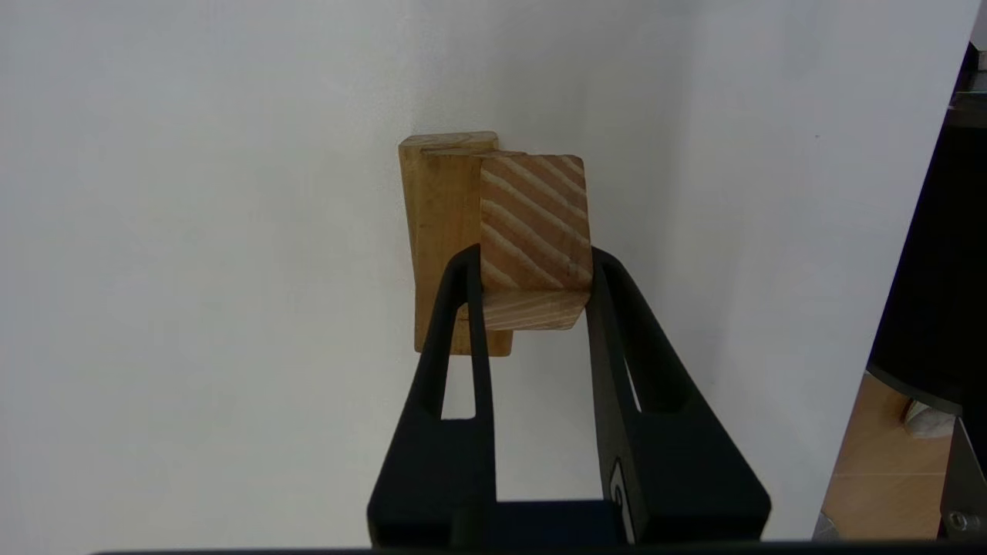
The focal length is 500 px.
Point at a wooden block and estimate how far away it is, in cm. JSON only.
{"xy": [536, 253], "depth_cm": 11.4}
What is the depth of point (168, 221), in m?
0.172
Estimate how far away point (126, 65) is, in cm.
15.4
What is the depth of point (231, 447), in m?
0.209
